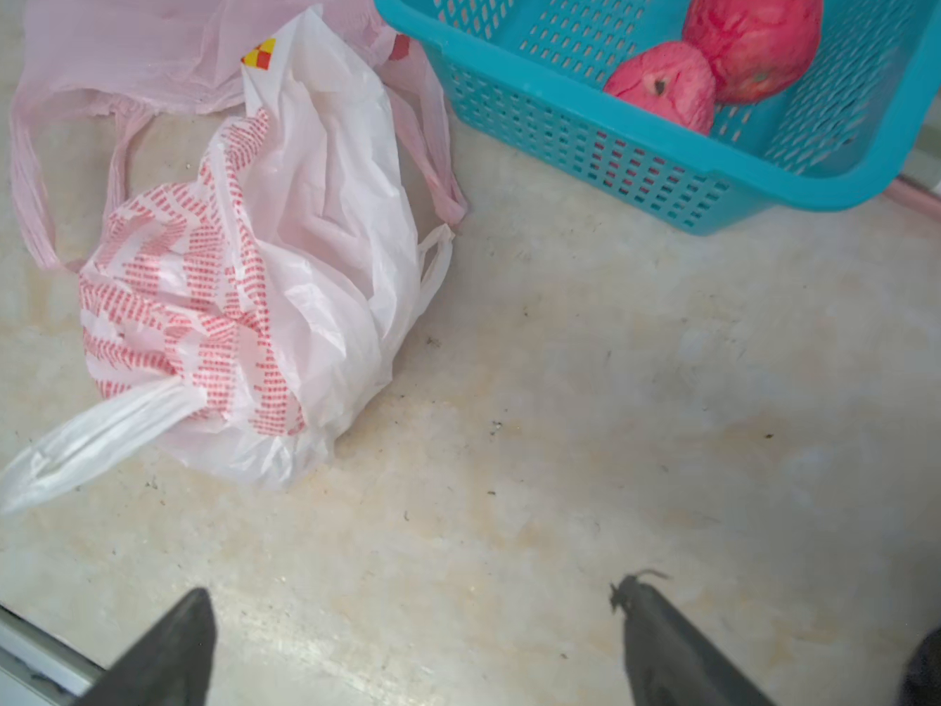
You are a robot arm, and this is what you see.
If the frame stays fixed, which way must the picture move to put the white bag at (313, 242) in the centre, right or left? Right.
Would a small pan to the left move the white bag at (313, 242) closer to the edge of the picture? No.
